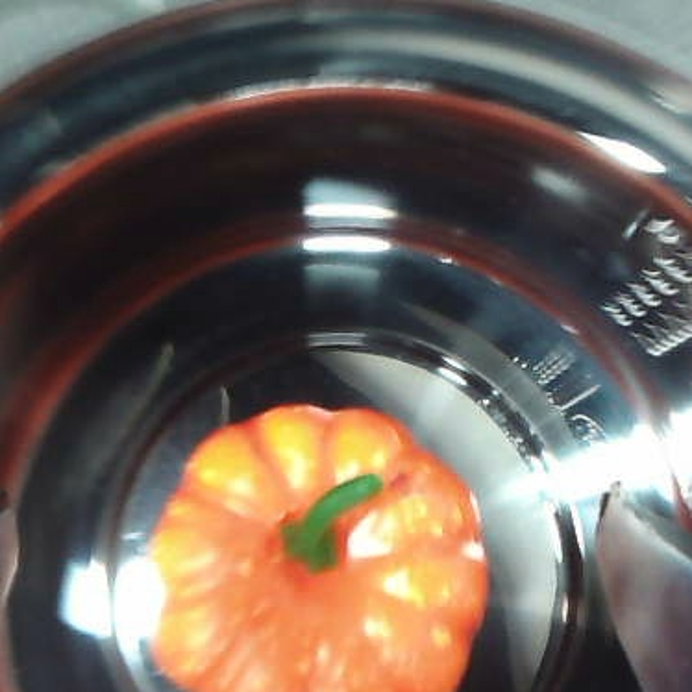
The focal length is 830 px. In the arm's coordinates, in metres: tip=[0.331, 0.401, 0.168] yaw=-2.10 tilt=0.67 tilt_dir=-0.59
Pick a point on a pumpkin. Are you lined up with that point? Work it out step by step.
Pumpkin: at (319, 574)
Spot straight below the gripper: (300, 527)
Offset right in the image ≈ 0.005 m
Offset up in the image ≈ -0.008 m
Image right, in the arm's axes = (cos(yaw), sin(yaw)) = (cos(-2.10), sin(-2.10)) = (-0.505, -0.863)
Image up, in the arm's axes = (-sin(yaw), cos(yaw)) = (0.863, -0.505)
Move = offset right · image right + offset up · image up = 0.005 · (-0.505, -0.863) + (-0.008) · (0.863, -0.505) = (-0.009, 0.000) m
New position = tip + move = (0.331, 0.401) + (-0.009, 0.000) = (0.322, 0.401) m
Distance to move = √((-0.009)² + 0.000²) = 0.009 m
Lined up (within 0.02 m)? 0.009 < 0.02, so yes
